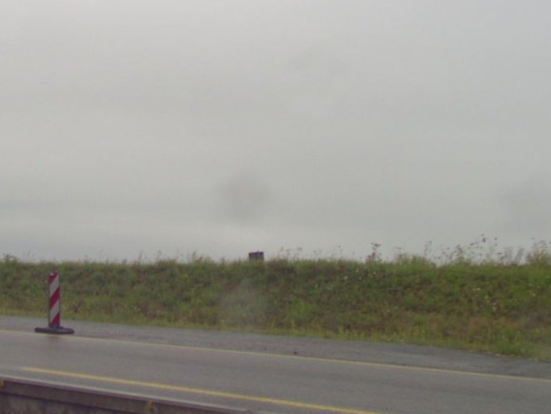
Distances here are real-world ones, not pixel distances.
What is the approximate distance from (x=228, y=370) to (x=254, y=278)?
13381 mm

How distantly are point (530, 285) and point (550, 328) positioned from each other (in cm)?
202

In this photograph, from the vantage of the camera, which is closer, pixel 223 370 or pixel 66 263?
pixel 223 370

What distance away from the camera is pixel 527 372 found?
1199 centimetres

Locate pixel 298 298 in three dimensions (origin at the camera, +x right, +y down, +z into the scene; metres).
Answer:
(0.56, 2.42, 22.84)

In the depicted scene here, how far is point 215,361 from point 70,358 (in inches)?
85.7

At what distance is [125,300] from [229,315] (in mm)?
4406

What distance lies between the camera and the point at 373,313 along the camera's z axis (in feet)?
70.5

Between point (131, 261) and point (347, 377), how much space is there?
21.1m

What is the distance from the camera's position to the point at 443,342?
52.6ft

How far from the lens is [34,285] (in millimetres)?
27475

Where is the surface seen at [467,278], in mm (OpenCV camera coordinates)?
(4621, 1738, 22041)

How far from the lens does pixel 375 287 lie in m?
22.6

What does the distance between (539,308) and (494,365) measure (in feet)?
23.9

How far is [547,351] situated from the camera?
1483cm

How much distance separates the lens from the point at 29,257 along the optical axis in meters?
33.3

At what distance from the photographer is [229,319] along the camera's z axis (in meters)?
21.9

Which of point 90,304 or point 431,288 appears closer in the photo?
point 431,288

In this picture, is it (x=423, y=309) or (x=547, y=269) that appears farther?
(x=547, y=269)

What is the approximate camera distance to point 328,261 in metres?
27.5

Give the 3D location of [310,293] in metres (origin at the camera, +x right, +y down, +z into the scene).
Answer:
(0.87, 2.29, 22.95)

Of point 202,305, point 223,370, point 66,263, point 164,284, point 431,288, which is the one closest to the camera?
point 223,370

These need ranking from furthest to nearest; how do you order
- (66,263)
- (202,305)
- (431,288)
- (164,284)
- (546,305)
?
(66,263) > (164,284) > (202,305) > (431,288) > (546,305)
